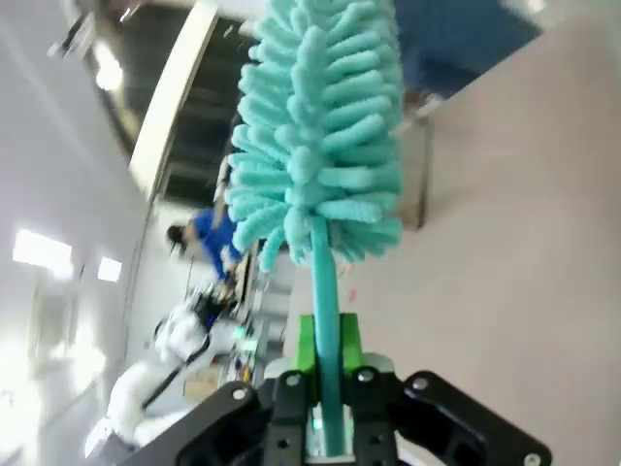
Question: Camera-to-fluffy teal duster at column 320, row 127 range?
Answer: Around 0.4 feet.

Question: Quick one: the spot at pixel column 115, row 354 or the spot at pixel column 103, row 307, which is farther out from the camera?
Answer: The spot at pixel column 115, row 354.

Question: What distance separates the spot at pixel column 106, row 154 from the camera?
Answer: Around 11.0 feet.

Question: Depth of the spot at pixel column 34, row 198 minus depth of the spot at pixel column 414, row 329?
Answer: Around 5.0 feet.

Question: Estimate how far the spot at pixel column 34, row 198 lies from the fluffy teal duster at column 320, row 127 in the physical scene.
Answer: Around 9.4 feet.

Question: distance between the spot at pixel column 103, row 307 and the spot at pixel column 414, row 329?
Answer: Around 15.7 feet.

